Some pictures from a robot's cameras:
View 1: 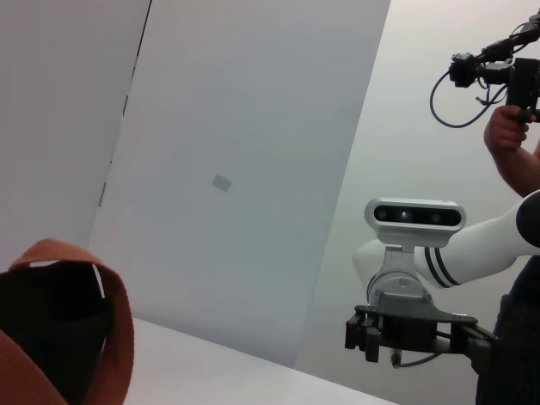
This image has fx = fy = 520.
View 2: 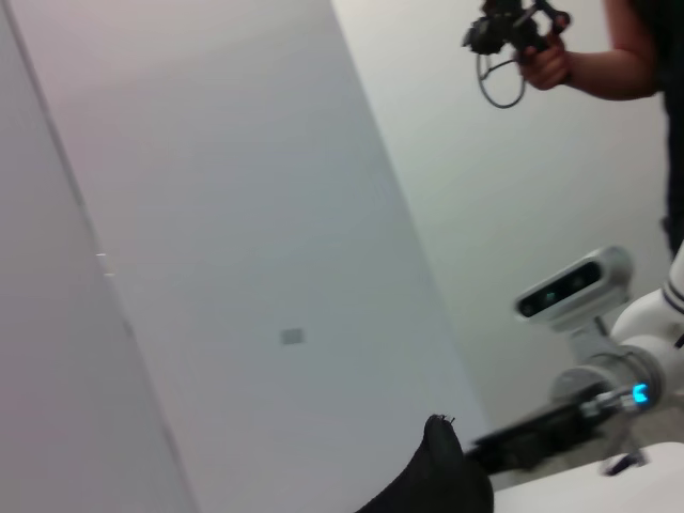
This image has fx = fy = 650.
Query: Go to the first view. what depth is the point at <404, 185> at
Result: approx. 215.9 cm
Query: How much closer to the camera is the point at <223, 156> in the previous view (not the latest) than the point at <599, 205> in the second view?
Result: 117.7 cm
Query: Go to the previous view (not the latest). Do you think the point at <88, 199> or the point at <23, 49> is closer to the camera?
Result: the point at <23, 49>
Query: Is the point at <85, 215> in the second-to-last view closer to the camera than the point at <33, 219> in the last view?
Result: no
